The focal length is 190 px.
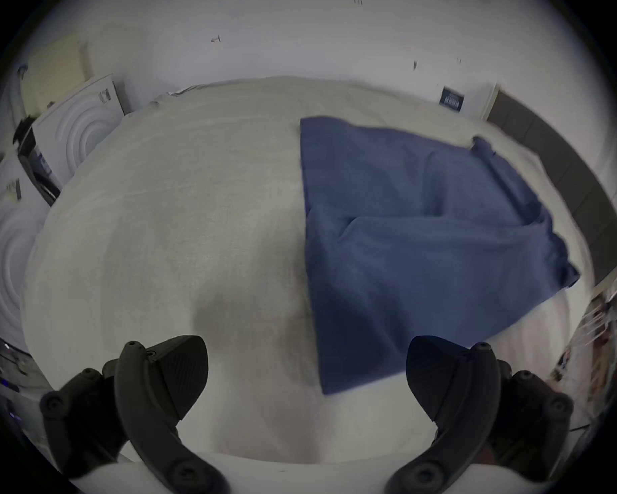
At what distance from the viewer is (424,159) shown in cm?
26.2

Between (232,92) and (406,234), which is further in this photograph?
(232,92)

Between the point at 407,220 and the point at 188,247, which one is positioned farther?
the point at 407,220

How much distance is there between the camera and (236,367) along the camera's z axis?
0.385ft

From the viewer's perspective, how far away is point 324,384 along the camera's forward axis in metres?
0.115

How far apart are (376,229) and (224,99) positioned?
0.539 m

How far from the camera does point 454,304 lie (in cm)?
14.5

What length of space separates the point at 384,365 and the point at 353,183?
0.618ft

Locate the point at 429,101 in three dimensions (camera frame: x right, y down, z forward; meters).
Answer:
(0.592, -0.702, 0.623)

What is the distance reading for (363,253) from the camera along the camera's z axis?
0.543 ft

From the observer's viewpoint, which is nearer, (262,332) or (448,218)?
(262,332)

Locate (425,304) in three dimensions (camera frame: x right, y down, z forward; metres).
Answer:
(0.104, 0.051, 0.145)

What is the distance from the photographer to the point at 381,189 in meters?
0.210

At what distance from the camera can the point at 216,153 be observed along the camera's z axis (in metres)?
0.239

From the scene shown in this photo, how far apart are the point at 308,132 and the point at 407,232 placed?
21.5 cm

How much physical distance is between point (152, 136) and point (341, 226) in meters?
0.475

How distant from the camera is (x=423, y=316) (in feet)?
0.455

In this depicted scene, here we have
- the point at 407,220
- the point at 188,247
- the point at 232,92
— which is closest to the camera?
the point at 188,247

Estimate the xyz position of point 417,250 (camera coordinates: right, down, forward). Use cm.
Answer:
(10.9, 0.3, 17.0)

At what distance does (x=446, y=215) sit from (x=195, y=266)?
28.4 centimetres

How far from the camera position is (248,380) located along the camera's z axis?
11.3 centimetres

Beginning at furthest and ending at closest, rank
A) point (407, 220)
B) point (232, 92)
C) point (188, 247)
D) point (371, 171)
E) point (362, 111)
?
1. point (232, 92)
2. point (362, 111)
3. point (371, 171)
4. point (407, 220)
5. point (188, 247)

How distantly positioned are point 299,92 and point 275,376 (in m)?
0.606
